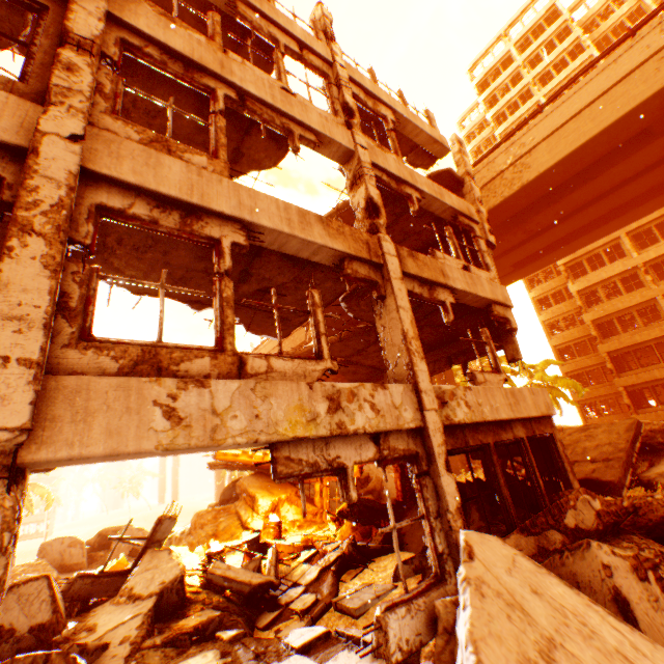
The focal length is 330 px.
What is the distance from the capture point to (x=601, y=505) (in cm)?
527

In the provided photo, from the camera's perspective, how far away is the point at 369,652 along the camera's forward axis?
350 centimetres

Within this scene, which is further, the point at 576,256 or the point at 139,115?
the point at 576,256

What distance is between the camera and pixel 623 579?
3.57 m

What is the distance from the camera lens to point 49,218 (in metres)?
3.12

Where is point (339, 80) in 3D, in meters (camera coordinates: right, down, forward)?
(0.20, -6.35, 8.38)

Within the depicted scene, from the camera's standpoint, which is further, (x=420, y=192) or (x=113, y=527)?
(x=113, y=527)

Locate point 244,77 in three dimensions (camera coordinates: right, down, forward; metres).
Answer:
(-1.59, -4.62, 6.03)

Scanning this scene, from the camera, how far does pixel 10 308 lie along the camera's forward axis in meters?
2.69

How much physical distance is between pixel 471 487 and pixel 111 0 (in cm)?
1082

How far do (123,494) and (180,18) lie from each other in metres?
64.5

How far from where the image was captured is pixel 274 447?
3.72 metres

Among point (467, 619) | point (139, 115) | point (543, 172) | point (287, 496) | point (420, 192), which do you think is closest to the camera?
point (467, 619)

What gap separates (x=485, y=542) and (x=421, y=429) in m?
1.76

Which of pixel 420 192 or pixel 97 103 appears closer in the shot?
pixel 97 103

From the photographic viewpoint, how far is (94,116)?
159 inches

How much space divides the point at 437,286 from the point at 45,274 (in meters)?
6.66

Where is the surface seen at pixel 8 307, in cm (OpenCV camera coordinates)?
(-262, -20, 269)

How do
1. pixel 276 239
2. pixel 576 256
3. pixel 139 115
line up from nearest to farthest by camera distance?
pixel 276 239 → pixel 139 115 → pixel 576 256

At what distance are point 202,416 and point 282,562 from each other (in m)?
6.34

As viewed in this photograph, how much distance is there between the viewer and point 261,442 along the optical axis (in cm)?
358

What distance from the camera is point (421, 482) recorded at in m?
4.90

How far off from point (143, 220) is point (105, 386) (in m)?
2.06
